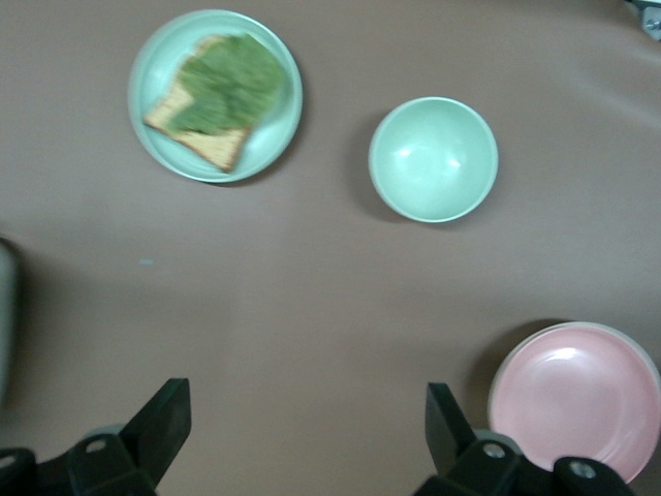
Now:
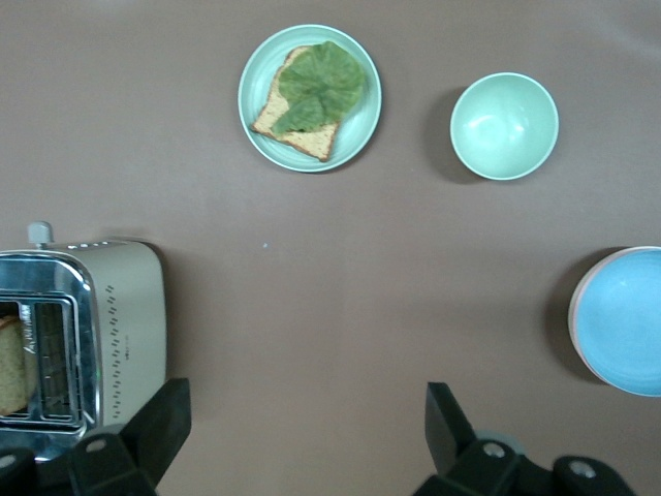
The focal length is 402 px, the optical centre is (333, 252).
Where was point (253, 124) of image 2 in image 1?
[146, 116]
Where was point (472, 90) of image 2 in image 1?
[403, 112]
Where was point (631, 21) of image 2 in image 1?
[589, 66]
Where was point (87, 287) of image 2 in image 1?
out of view
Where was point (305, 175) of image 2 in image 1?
[201, 184]
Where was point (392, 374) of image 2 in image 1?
[277, 438]
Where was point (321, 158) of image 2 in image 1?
[223, 168]
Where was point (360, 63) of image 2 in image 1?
[282, 65]
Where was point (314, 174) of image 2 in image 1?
[212, 185]
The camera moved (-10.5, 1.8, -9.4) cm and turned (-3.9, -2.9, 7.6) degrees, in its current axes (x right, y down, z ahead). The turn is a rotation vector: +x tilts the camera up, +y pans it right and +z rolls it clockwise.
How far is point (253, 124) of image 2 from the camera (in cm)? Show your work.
Same point in image 1: (146, 116)
Lens distortion: small
Corrected for the turn = (146, 116) rotated by (3.9, 2.9, -7.6) degrees = (148, 113)
Shift in x = 148 - 253 = -105 px
Pixels from centre = 148 - 333 = -185 px
Depth = (focal length * move right - pixels from centre * move ahead) / shift = (402 * (-10.5) - (-185) * (-9.4)) / (-105) = (-4221 - 1739) / (-105) = -5960 / (-105) = 56.8 cm
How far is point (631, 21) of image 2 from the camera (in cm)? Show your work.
Same point in image 1: (589, 66)
Lens distortion: small
Corrected for the turn = (589, 66) rotated by (3.9, 2.9, -7.6) degrees = (598, -12)
Shift in x = 598 - 631 = -33 px
Pixels from centre = 598 - 333 = 265 px
Depth = (focal length * move right - pixels from centre * move ahead) / shift = (402 * (-10.5) - 265 * (-9.4)) / (-33) = (-4221 - (-2491)) / (-33) = -1730 / (-33) = 52.4 cm
